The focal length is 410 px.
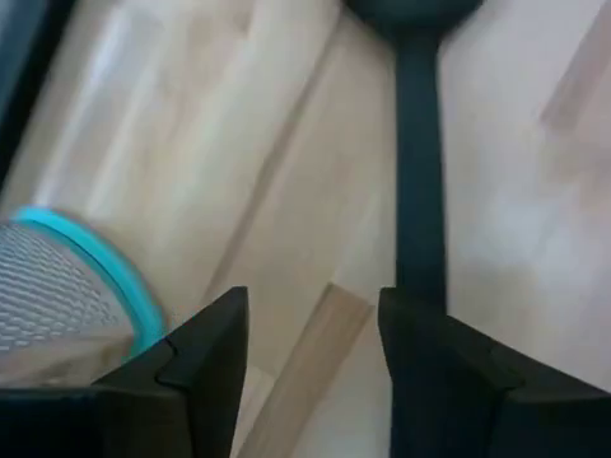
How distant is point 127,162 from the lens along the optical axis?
194 millimetres

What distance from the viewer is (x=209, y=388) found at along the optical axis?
0.218 feet

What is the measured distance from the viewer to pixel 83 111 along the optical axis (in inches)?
7.84

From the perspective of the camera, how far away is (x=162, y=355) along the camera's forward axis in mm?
66

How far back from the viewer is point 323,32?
17.8 centimetres

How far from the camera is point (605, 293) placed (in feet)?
0.517

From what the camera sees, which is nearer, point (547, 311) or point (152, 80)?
point (547, 311)

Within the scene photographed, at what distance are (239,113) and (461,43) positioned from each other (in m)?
0.095

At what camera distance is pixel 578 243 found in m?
0.160

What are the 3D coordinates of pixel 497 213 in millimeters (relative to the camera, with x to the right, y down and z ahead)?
(74, -6, 165)

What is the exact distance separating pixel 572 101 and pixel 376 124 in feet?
0.236

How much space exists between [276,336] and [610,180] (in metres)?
0.142

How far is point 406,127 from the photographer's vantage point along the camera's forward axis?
0.556 feet

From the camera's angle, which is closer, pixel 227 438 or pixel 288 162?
pixel 227 438

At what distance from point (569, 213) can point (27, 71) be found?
10.08 inches

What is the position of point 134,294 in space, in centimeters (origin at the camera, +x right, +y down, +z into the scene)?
(-7.8, 3.0, 18.2)
